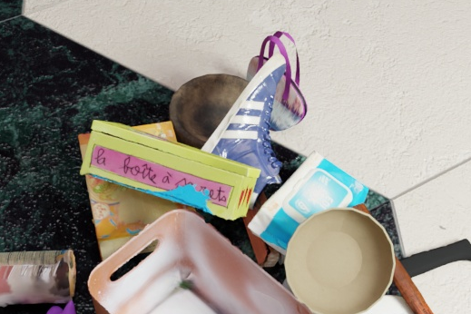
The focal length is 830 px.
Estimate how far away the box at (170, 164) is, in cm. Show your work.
Opposite edges: (88, 141), (256, 195)
Actual span ~ 24.2 cm
Span in the image = sqrt((256 - 88)**2 + (195 - 141)**2) = 176 px
Distance = focal length * actual span / span in the image = 830 * 24.2 / 176 = 114.1 cm
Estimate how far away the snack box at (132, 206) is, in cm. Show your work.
Opposite edges: (80, 133), (103, 260)
Actual span ~ 19.3 cm
Span in the image = sqrt((103 - 80)**2 + (260 - 133)**2) = 129 px
Distance = focal length * actual span / span in the image = 830 * 19.3 / 129 = 124.2 cm
